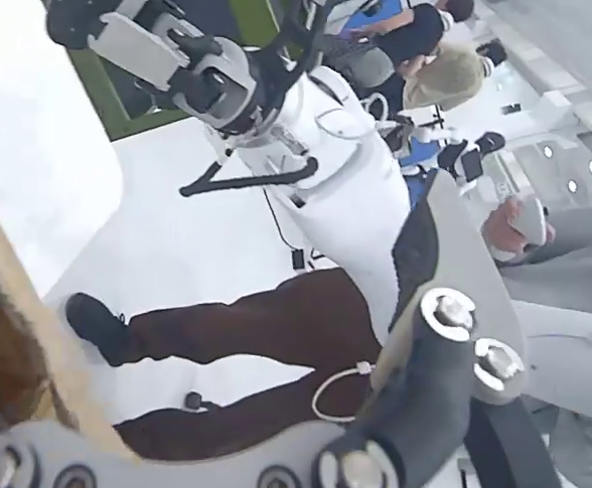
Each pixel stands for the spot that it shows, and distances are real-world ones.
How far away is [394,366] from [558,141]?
5.851 m

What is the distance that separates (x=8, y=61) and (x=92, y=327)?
1007 millimetres

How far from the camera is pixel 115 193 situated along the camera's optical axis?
541 millimetres

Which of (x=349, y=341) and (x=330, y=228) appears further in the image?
(x=349, y=341)

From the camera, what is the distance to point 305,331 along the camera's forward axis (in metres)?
1.025

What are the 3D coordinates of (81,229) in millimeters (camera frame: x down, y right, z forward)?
(-10, -222, 478)

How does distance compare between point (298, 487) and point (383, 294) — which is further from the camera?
point (383, 294)

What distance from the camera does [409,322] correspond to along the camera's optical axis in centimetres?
9.2

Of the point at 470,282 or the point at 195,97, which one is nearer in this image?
the point at 470,282

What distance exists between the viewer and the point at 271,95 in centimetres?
32.5

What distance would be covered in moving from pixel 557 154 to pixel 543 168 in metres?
0.195

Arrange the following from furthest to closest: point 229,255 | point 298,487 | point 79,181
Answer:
point 229,255, point 79,181, point 298,487

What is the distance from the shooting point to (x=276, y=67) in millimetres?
325

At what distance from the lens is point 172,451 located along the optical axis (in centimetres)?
109.0

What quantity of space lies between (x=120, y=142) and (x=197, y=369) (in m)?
0.872

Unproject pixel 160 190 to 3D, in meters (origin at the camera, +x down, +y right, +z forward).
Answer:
(-0.202, -0.529, 1.868)

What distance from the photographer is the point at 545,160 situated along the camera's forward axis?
204.42 inches

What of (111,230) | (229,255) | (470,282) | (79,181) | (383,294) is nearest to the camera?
(470,282)

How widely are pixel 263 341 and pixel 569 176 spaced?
4.782 meters

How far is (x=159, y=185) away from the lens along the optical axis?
1861 mm

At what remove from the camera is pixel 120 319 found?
1.328 meters

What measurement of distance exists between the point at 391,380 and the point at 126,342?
1.319m

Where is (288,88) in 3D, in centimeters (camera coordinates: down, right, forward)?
(-10.6, -0.3, 32.7)
